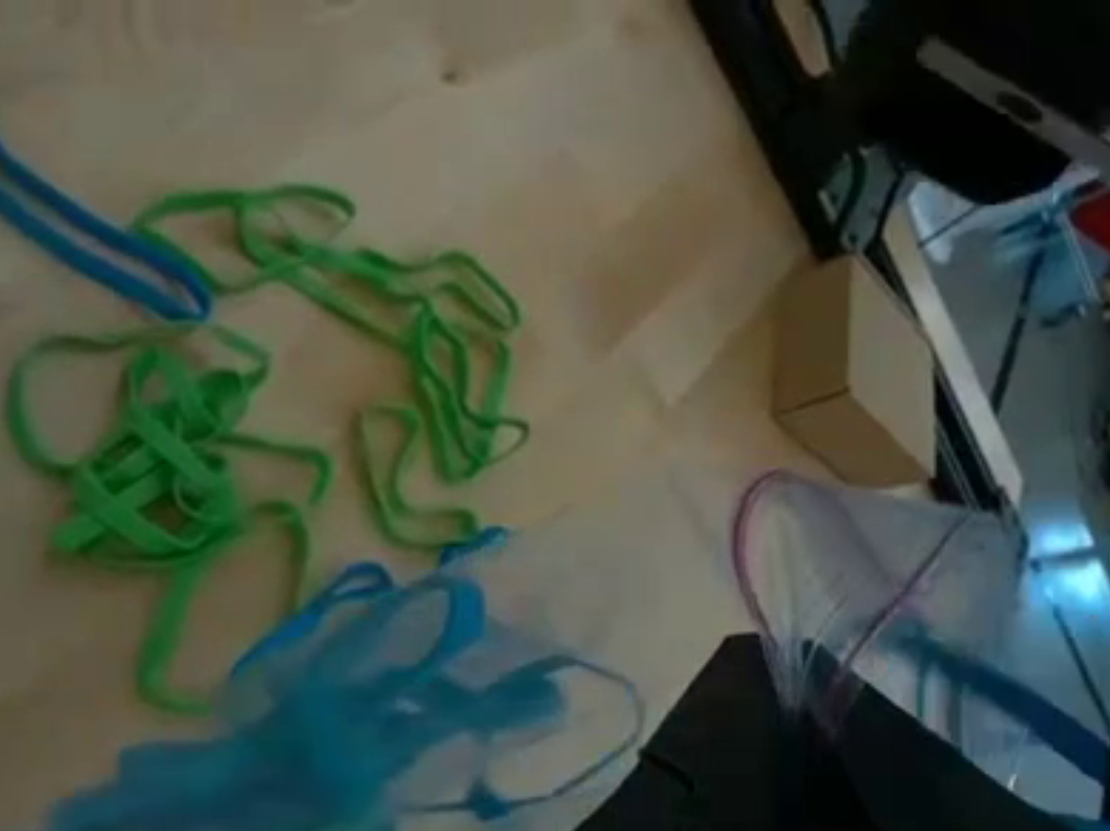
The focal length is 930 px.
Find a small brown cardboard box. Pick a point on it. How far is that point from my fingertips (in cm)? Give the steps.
Where the fingertips would meet: at (765, 674), depth: about 10.9 cm
Small brown cardboard box: at (852, 354), depth: about 51.8 cm
Forward = object depth - fingertip depth = 51.8 - 10.9 = 40.9 cm
Right of the fingertips: about 8.9 cm
Down from the fingertips: about -11.0 cm
Distance = sqrt(forward^2 + right^2 + down^2) = sqrt(40.9^2 + 8.9^2 + (-11.0)^2) = 43.3 cm
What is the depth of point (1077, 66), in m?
0.100
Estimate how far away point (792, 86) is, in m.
0.602
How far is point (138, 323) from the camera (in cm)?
26.6
